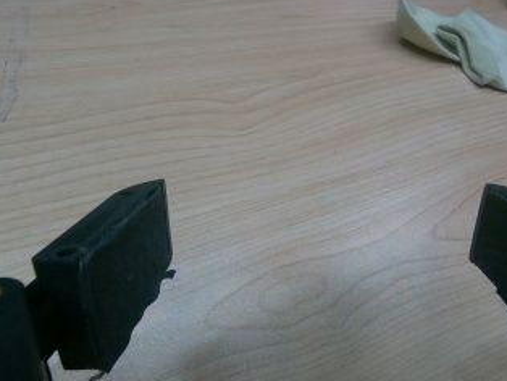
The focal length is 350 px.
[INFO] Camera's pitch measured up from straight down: 42 deg
